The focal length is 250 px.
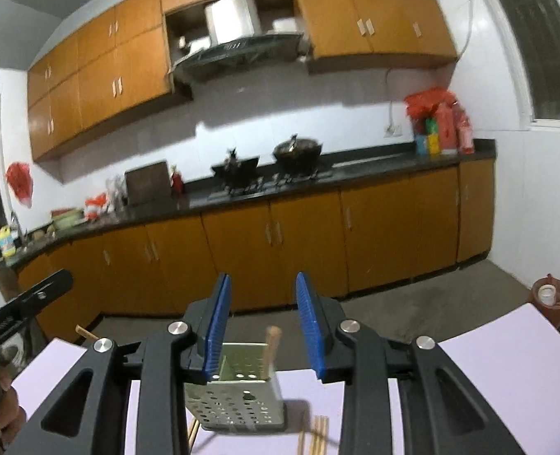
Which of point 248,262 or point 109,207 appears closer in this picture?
point 248,262

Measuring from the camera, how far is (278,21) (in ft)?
4.893

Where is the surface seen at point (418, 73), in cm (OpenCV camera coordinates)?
(117.1, -124.6, 158.7)

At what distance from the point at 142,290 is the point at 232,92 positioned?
5.210 feet

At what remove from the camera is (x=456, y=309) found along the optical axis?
1169 millimetres

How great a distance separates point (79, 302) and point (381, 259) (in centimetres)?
218.0

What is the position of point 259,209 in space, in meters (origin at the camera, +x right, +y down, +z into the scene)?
(-0.109, -0.095, 1.361)

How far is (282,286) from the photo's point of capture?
1508mm

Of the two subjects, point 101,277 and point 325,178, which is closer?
point 325,178

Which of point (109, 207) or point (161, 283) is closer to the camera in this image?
point (161, 283)

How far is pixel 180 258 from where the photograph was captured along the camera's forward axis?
1.456 m

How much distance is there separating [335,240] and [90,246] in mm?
1665

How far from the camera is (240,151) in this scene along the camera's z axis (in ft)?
5.951

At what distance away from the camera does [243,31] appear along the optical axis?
1267mm

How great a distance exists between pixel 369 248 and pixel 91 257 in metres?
1.899

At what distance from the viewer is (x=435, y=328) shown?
1096 millimetres

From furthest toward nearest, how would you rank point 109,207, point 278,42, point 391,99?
point 109,207
point 391,99
point 278,42

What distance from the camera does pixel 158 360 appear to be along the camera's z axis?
0.062 meters

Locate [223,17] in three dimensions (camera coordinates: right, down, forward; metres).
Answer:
(-0.350, -1.385, 1.222)

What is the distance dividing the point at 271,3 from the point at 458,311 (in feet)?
7.888

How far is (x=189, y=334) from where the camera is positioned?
7.6 centimetres

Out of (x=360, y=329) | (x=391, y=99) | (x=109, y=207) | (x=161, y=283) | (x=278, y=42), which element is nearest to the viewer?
(x=360, y=329)

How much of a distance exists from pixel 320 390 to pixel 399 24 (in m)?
1.962
